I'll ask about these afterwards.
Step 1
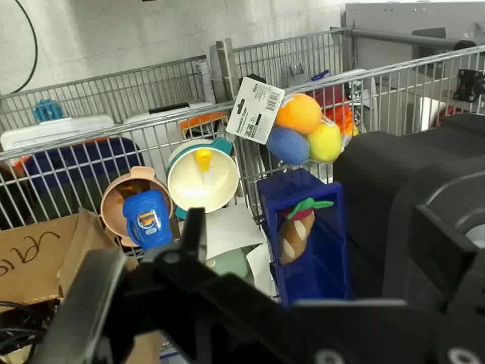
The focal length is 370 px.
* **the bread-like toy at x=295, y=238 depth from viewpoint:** 67.8 centimeters
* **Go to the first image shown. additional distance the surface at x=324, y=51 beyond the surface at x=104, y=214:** 70.7 centimeters
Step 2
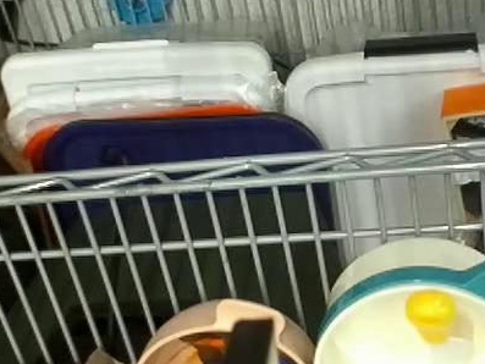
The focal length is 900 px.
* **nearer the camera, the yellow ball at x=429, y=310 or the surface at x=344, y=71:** The yellow ball at x=429, y=310
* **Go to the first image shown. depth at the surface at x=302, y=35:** 134.8 centimeters
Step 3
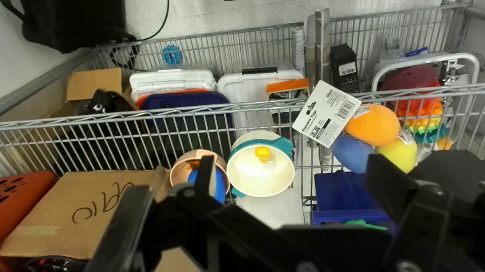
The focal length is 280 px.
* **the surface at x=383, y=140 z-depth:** 45.3 centimeters
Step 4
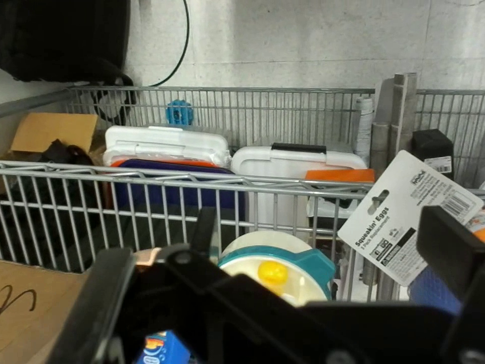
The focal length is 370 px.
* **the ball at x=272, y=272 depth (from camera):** 31.6 centimeters
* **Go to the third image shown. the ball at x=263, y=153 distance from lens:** 48.1 centimeters
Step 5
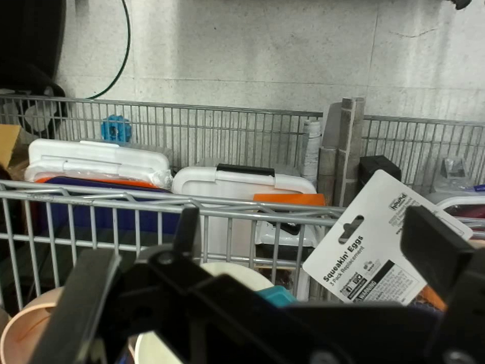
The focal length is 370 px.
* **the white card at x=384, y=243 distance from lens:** 28.0 centimeters
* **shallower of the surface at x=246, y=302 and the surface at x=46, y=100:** The surface at x=246, y=302
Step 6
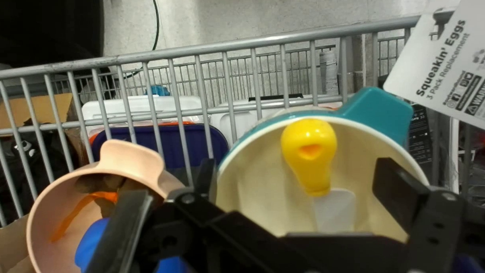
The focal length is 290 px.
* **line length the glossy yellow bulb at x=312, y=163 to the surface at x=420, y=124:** 60.4 centimeters
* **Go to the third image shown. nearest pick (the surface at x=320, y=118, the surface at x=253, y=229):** The surface at x=253, y=229
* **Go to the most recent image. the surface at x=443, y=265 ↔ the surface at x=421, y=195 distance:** 5.6 centimeters
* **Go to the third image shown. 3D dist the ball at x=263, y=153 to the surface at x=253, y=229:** 39.7 centimeters
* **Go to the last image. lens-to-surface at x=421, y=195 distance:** 12.2 centimeters
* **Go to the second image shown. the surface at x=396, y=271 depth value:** 48.4 centimeters
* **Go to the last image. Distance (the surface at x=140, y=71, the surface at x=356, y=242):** 82.2 centimeters
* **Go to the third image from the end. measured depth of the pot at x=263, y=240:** 35.3 centimeters
